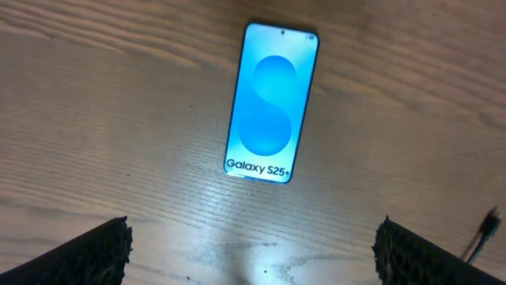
### Vertical offset of the phone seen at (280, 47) w.r.t. gripper axis, gripper frame. Use mm.
Up by 45 millimetres.

### how far till the fingertips are even with the phone
Use mm.
Approximately 197 millimetres.

